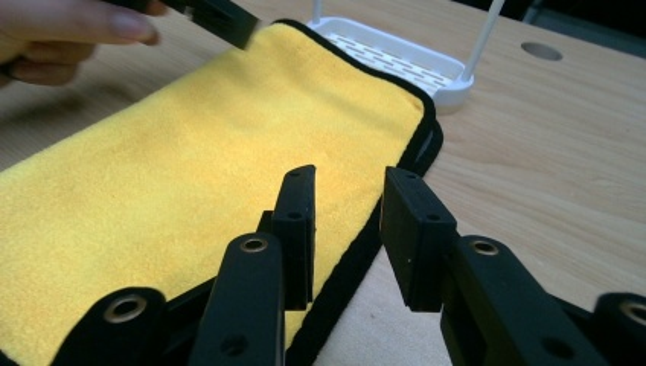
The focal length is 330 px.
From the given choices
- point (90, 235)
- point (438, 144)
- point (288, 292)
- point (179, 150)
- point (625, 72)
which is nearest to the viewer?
point (288, 292)

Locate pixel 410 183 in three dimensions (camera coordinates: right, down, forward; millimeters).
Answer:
(25, 0, 94)

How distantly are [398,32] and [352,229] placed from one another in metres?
0.31

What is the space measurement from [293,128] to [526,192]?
0.557ft

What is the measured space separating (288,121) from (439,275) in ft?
0.60

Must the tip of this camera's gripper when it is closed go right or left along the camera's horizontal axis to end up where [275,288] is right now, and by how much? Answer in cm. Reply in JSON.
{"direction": "left", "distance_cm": 1.7}

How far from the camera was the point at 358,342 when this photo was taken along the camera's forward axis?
0.495 feet

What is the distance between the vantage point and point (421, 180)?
0.312 feet

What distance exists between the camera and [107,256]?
15.7cm

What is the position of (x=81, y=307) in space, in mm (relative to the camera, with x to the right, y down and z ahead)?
(-103, 53, 141)

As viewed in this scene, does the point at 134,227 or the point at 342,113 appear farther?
the point at 342,113

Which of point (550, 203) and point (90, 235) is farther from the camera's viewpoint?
point (550, 203)

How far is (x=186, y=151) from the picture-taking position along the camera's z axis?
210 mm

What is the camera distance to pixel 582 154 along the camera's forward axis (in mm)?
268

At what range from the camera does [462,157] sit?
9.81 inches

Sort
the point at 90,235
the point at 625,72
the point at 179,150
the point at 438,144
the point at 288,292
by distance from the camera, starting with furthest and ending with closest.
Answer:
the point at 625,72 > the point at 438,144 > the point at 179,150 > the point at 90,235 > the point at 288,292

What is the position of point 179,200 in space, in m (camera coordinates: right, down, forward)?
(-0.080, 0.010, 0.185)

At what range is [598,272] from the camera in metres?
0.19

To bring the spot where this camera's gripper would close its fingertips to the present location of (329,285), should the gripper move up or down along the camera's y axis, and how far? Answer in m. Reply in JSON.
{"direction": "down", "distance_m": 0.042}

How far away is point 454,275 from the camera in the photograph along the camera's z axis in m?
0.07

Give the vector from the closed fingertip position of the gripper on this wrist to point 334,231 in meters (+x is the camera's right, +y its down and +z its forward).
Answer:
(-0.002, 0.020, 0.068)

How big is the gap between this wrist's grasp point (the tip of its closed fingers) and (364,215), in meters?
0.08

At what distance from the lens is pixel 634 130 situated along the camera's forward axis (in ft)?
0.99

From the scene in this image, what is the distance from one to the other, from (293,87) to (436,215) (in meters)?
0.21

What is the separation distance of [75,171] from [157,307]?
0.546 feet

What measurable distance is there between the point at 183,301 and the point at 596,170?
0.31 m

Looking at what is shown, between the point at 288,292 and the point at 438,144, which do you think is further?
the point at 438,144
